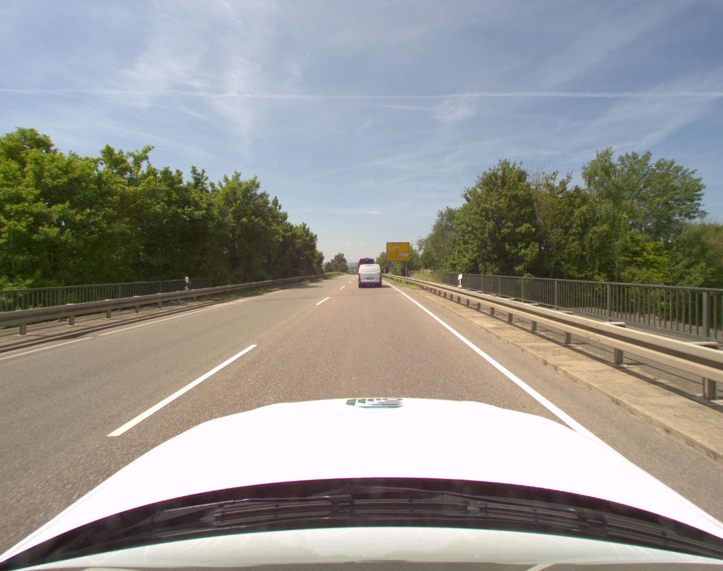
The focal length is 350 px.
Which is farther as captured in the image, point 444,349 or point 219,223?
point 219,223

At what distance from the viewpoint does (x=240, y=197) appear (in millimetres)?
29904

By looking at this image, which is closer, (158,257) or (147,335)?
(147,335)

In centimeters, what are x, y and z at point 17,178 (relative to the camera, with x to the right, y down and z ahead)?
(-1394, -431, 1422)

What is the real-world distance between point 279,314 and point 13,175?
11.6m

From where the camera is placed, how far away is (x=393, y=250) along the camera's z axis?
185 feet

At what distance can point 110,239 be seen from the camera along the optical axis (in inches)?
598

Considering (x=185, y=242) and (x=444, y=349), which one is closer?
(x=444, y=349)

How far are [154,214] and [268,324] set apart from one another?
40.2 ft

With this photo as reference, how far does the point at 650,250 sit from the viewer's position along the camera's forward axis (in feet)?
108

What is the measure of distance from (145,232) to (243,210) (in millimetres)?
10774

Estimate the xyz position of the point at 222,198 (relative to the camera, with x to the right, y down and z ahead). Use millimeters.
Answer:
(-11355, -7022, 28363)

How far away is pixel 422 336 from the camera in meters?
7.71

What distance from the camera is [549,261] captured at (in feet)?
70.7

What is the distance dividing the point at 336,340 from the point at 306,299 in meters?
11.3

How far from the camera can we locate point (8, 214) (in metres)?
12.1

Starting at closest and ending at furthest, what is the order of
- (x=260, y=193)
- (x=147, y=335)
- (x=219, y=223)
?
(x=147, y=335) → (x=219, y=223) → (x=260, y=193)

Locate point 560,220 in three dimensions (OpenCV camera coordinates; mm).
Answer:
(14483, -4691, 24839)

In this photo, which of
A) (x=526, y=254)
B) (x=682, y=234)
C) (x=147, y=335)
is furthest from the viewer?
(x=682, y=234)

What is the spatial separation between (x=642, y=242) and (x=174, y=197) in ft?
134

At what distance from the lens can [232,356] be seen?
6242mm

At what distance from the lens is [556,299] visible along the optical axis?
35.2ft

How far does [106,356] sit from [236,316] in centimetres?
548
